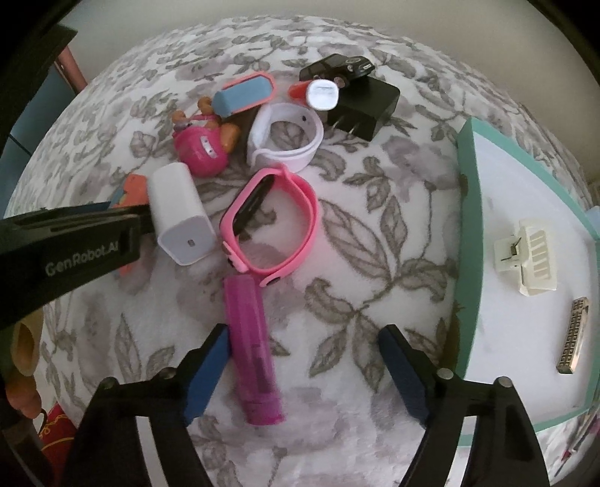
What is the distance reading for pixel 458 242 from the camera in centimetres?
13.0

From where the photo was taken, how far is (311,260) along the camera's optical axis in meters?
0.128

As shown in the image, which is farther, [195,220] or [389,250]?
[389,250]

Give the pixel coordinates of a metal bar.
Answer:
(572, 341)

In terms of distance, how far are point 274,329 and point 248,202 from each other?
0.230 ft

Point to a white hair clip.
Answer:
(525,255)

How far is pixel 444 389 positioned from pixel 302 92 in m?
0.166

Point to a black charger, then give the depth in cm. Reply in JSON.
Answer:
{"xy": [369, 109], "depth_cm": 12.9}

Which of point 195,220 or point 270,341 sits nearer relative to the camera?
point 195,220

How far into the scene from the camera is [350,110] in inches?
5.20

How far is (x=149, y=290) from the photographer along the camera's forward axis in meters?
0.124

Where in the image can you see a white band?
[285,137]

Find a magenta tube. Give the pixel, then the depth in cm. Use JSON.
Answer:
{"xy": [253, 348], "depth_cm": 10.5}

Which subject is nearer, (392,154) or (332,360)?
(332,360)

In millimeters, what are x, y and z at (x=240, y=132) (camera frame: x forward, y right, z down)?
(128, -41, -85)

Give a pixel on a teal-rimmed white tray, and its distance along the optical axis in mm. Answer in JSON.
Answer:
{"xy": [469, 225], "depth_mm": 117}

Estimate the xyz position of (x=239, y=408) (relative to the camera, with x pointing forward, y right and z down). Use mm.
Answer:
(107, -36, 81)

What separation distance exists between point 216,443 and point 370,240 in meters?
0.155

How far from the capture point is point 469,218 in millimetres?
118

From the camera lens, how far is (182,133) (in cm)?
10.9

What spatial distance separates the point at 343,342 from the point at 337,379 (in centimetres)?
2.1

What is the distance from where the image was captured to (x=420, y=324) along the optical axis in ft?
0.388

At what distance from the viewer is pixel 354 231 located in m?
0.132
